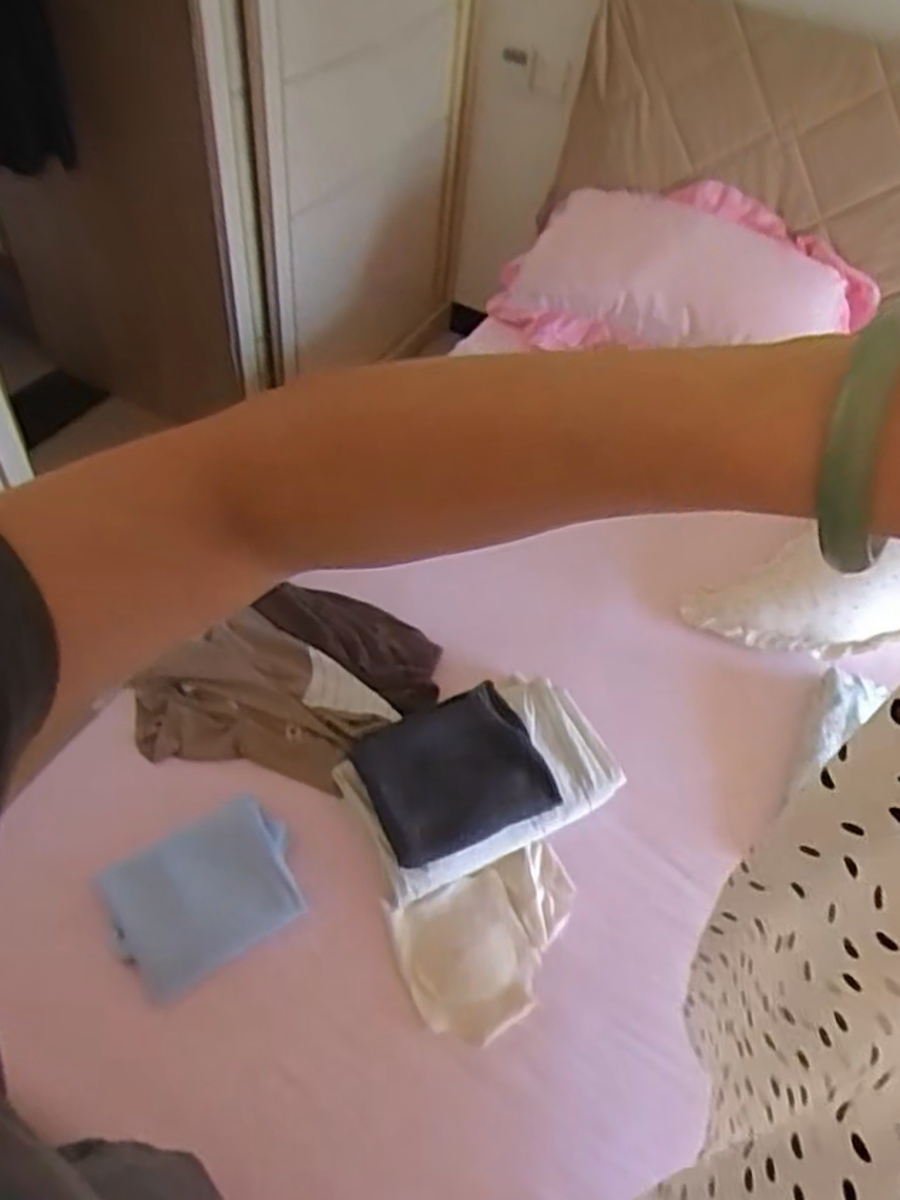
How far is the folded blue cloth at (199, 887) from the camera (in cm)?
97.7
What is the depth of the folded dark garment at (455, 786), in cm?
105.6
